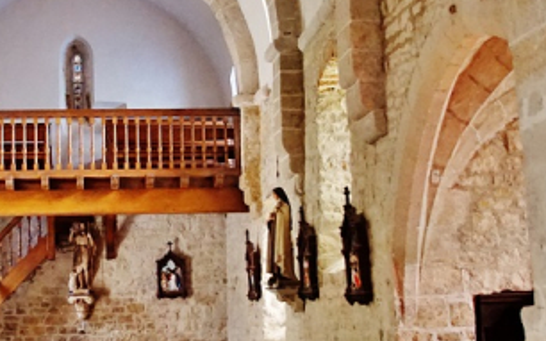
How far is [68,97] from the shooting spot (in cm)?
1777

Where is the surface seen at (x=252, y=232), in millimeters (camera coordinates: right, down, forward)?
(-299, 881, 13994)

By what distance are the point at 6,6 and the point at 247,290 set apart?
7.21 meters

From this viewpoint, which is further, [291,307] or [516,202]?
[291,307]

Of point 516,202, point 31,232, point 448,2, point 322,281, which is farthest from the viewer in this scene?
point 31,232

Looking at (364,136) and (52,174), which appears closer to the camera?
(364,136)

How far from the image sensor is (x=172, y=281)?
17.4 m

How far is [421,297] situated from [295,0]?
13.9 feet

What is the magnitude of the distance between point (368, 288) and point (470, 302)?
0.85 meters

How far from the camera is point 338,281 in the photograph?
378 inches

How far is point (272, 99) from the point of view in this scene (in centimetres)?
1223

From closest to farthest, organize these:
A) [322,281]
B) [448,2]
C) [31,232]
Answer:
[448,2] → [322,281] → [31,232]

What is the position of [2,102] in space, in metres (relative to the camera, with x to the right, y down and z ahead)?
(-4.90, -1.24, 17.51)

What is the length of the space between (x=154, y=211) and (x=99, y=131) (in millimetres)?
4369

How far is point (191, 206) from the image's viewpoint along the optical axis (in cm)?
1394

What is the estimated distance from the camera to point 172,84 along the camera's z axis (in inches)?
712

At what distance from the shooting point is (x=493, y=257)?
8316 mm

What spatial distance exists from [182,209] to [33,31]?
5.84 meters

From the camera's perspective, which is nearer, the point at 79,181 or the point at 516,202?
the point at 516,202

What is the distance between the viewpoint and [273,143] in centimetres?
1228

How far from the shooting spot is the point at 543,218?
15.3ft

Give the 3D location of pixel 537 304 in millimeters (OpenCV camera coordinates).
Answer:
(1203, 616, 4735)

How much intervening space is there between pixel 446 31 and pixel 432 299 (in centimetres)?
235
